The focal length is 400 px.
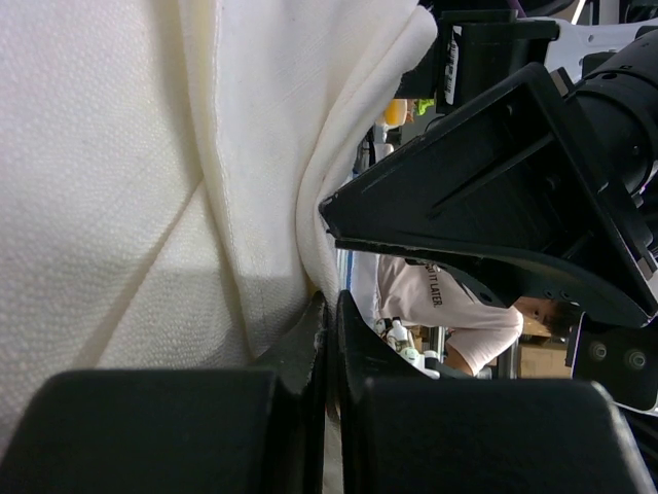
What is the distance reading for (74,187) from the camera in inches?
2.72

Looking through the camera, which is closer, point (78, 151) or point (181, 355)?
point (78, 151)

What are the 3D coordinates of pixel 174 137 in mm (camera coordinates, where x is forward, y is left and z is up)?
(94, 38, 26)

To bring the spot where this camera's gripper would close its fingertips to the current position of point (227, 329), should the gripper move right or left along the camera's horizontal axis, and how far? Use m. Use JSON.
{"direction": "left", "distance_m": 0.029}

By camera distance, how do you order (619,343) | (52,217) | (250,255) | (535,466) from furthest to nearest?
(619,343) > (250,255) > (52,217) > (535,466)

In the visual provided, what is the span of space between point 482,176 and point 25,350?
133mm

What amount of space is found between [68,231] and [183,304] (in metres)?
0.033

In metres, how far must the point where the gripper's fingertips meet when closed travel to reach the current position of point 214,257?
0.054

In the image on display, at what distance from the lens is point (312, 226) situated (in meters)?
0.143

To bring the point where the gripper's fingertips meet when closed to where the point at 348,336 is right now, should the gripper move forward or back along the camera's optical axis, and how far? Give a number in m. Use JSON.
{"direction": "back", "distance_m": 0.050}

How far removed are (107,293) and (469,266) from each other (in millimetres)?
161

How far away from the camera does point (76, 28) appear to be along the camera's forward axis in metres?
0.069

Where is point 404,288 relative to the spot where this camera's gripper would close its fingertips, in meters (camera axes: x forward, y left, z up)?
(1.006, -0.202, -0.097)

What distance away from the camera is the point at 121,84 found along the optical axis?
0.259 ft

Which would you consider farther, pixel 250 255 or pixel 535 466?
pixel 250 255

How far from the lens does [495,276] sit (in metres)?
0.198

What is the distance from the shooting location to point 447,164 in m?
0.139

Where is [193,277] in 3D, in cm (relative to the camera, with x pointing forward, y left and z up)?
(9.9, 3.5, -0.7)

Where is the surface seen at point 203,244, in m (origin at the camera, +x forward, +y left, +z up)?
(0.102, 0.033, 0.001)

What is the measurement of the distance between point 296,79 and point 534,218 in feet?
0.325

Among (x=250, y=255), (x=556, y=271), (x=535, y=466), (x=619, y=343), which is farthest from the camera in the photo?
(x=619, y=343)

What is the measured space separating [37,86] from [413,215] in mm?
106

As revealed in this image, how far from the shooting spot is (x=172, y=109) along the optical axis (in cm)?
9.3

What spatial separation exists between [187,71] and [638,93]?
0.185 m

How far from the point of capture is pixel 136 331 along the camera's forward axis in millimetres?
83

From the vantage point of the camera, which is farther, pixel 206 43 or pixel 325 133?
pixel 325 133

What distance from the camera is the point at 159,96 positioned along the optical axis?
89 mm
